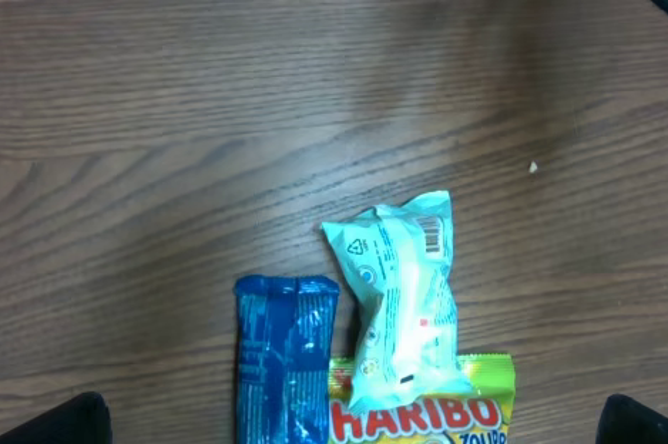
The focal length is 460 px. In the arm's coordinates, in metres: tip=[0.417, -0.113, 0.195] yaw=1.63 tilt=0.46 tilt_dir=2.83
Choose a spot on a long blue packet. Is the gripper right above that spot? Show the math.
Long blue packet: pixel (285, 305)
Where the gripper would land: (290, 305)
Error right in the image ≈ -0.003 m
Error up in the image ≈ 0.000 m
Image right, in the arm's axes = (cos(yaw), sin(yaw)) = (cos(1.63), sin(1.63)) = (-0.059, 0.998)
Image up, in the arm's axes = (-sin(yaw), cos(yaw)) = (-0.998, -0.059)
Move = error right × image right + error up × image up = -0.003 × (-0.059, 0.998) + 0.000 × (-0.998, -0.059) = (0.000, -0.003) m
Target = tip + move = (0.417, -0.113) + (0.000, -0.003) = (0.417, -0.116) m
Distance to move = √(0.000² + (-0.003)²) = 0.003 m
Lined up (within 0.02 m)? 0.003 < 0.02, so yes
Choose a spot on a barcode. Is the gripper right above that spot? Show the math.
Barcode: pixel (428, 222)
Where the gripper would land: (290, 305)
Error right in the image ≈ 0.081 m
Error up in the image ≈ 0.050 m
Image right, in the arm's axes = (cos(yaw), sin(yaw)) = (cos(1.63), sin(1.63)) = (-0.059, 0.998)
Image up, in the arm's axes = (-sin(yaw), cos(yaw)) = (-0.998, -0.059)
Move = error right × image right + error up × image up = 0.081 × (-0.059, 0.998) + 0.050 × (-0.998, -0.059) = (-0.055, 0.078) m
Target = tip + move = (0.417, -0.113) + (-0.055, 0.078) = (0.362, -0.035) m
Distance to move = √((-0.055)² + 0.078²) = 0.095 m
Lined up (within 0.02 m)? 0.095 ≥ 0.02, so no
